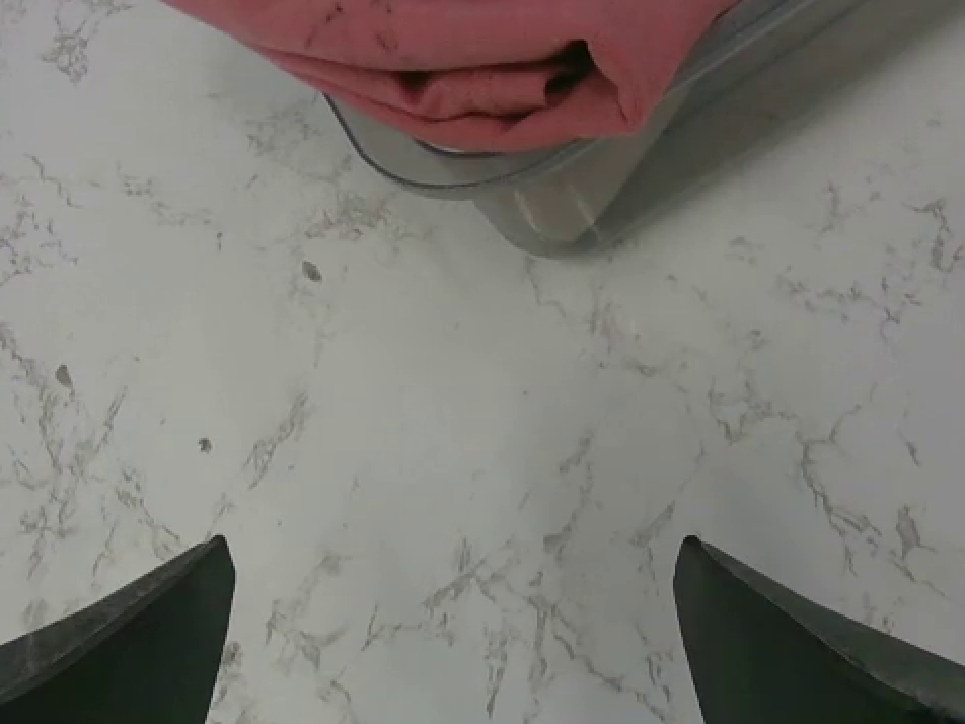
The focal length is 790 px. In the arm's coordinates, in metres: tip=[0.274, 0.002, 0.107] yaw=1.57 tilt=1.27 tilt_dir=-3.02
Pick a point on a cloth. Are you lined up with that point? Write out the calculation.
Cloth: at (471, 55)
Spot straight below the gripper: (578, 636)
Gap right in the picture ~ 0.012 m (measured parallel to the ground, though from here the point appears left of the landing spot)
Gap up in the picture ~ 0.109 m
Picture right, in the arm's axes = (cos(yaw), sin(yaw)) = (cos(1.57), sin(1.57)) = (0.001, 1.000)
Picture up, in the arm's axes = (-sin(yaw), cos(yaw)) = (-1.000, 0.001)
Move = gap right * picture right + gap up * picture up = 0.012 * (0.001, 1.000) + 0.109 * (-1.000, 0.001) = (-0.109, 0.012) m
Goal = tip + move = (0.274, 0.002) + (-0.109, 0.012) = (0.165, 0.014) m
Distance to move = sqrt((-0.109)**2 + 0.012**2) = 0.110 m
Lined up (within 0.02 m)? 0.110 >= 0.02, so no
